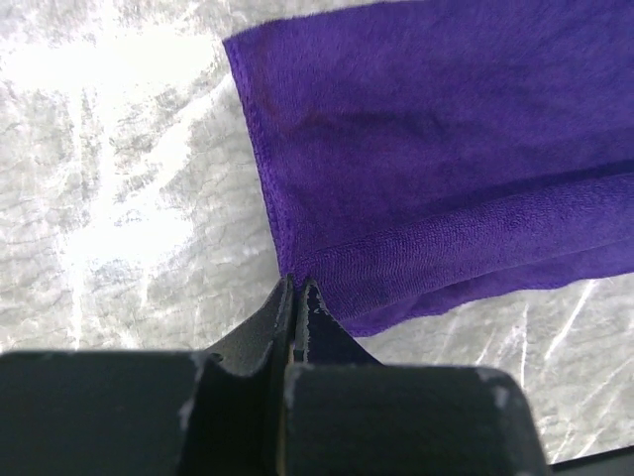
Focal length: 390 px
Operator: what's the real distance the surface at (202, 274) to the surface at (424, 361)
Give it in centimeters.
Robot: 14.4 cm.
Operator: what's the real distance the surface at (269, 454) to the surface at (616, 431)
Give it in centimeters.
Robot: 34.9 cm.
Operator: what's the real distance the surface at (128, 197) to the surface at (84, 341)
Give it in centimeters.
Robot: 8.0 cm.
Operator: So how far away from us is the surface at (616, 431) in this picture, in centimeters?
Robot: 29.7 cm.
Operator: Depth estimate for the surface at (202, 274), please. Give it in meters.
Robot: 0.194 m.
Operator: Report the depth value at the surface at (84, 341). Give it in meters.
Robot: 0.195 m.
